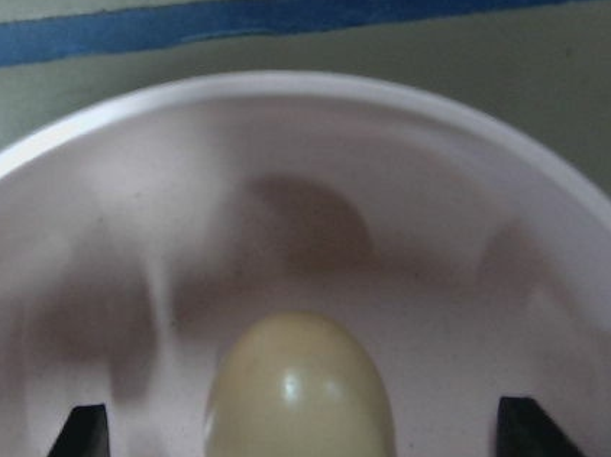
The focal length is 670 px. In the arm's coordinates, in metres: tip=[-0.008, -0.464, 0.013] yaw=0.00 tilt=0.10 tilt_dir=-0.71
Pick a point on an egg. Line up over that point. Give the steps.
Egg: at (300, 418)
Spot straight below the gripper: (297, 423)
Gap right in the picture ≈ -0.002 m
Gap up in the picture ≈ 0.009 m
Picture right, in the arm's axes = (cos(yaw), sin(yaw)) = (cos(0.00), sin(0.00)) = (1.000, 0.000)
Picture up, in the arm's axes = (-sin(yaw), cos(yaw)) = (0.000, 1.000)
Move = gap right × picture right + gap up × picture up = -0.002 × (1.000, 0.000) + 0.009 × (0.000, 1.000) = (-0.002, 0.009) m
Goal = tip + move = (-0.008, -0.464) + (-0.002, 0.009) = (-0.010, -0.455) m
Distance to move = √((-0.002)² + 0.009²) = 0.009 m
Lined up to begin with (within 0.02 m)? 0.009 < 0.02, so yes
